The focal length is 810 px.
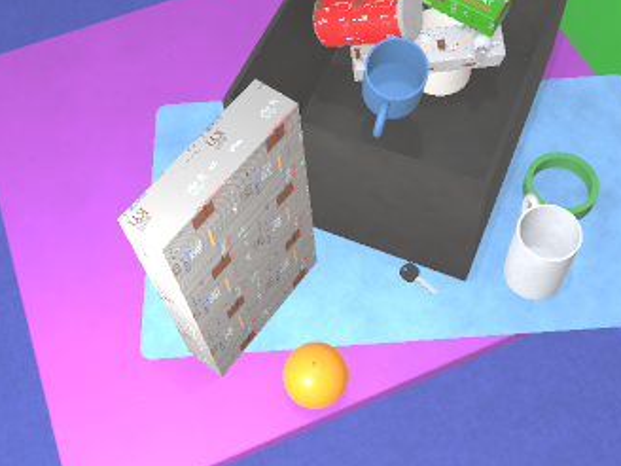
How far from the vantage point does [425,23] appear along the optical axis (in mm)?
1120

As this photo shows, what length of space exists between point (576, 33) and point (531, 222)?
0.831 m

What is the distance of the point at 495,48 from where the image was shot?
101.8 cm

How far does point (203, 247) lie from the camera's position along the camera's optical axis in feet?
2.416

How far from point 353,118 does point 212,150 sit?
0.438m

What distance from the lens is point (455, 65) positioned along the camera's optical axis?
1037mm

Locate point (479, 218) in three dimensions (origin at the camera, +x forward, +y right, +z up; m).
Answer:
(0.859, 0.182, 0.016)

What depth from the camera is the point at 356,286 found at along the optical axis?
1.004 m

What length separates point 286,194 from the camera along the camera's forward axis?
829 millimetres

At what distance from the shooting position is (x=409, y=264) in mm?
1010

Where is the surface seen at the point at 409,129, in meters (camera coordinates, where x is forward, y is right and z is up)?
(1.107, 0.138, 0.142)

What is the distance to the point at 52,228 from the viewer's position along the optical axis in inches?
42.20

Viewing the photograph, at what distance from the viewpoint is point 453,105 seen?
1123mm

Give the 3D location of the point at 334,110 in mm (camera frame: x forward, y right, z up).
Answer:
(1130, 35, 172)
